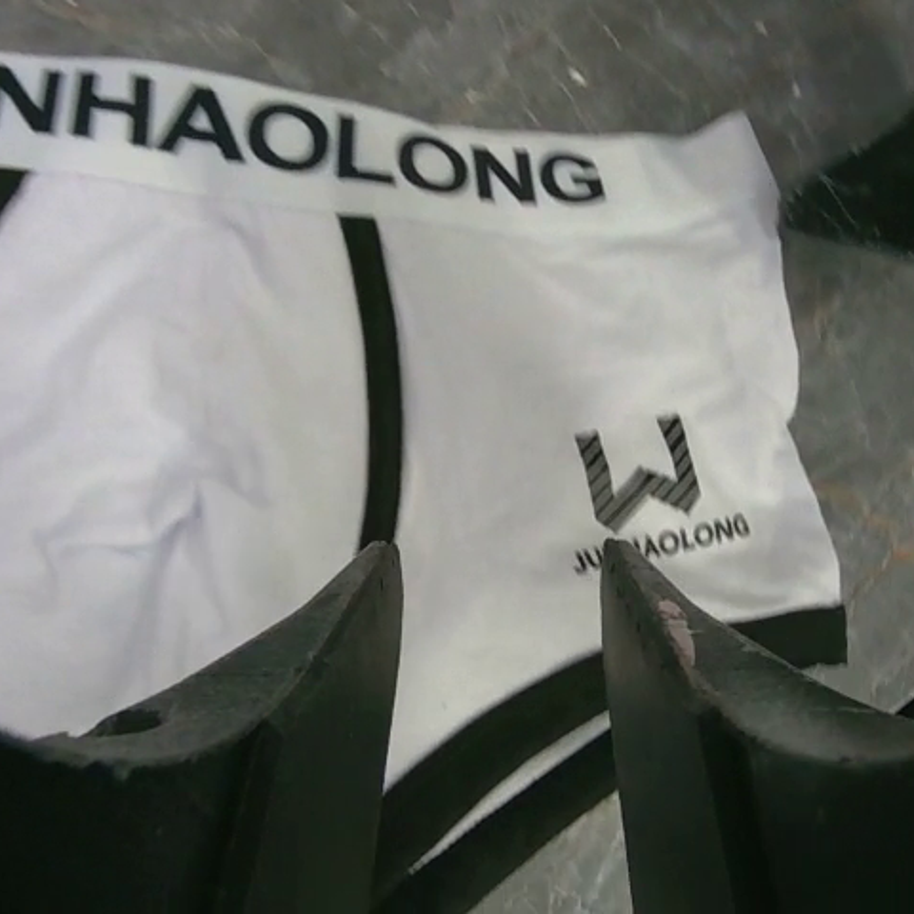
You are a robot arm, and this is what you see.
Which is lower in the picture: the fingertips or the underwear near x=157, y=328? The fingertips are lower in the picture.
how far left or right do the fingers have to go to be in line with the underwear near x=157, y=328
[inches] Maybe 3.5 inches to the left.
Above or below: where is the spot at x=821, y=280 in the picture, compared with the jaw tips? The spot at x=821, y=280 appears above the jaw tips in the picture.
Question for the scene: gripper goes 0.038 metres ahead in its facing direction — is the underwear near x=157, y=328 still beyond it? Yep.
